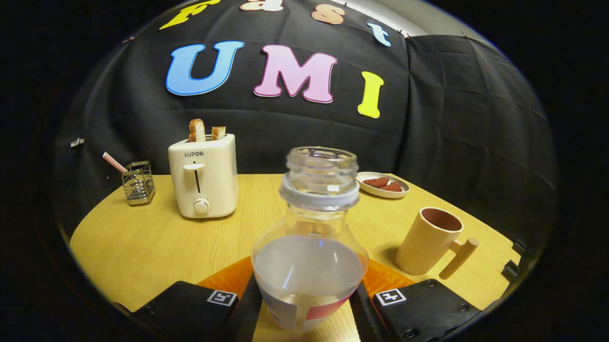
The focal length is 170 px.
- how far between the cream toaster located at (203, 178) and pixel (316, 215)
Answer in cm. Roughly is fine.
- 25 cm
- Which one is closer up, pixel (334, 90) or the cream toaster located at (203, 178)?
- the cream toaster located at (203, 178)
- How far into the scene is the orange coaster located at (227, 279), counting from the camera? Answer in cm. Roughly is fine.
- 8 cm
- How far away from the viewer does the beige cup located at (429, 239) sit? Answer in cm. Roughly is fine.
- 17 cm
- Could you estimate how far pixel (299, 300) is from the camera? Answer in cm. Roughly is fine.
- 6 cm
- Give me the range from the camera to pixel (297, 216). Answer in cm. Roughly is fine.
- 8 cm
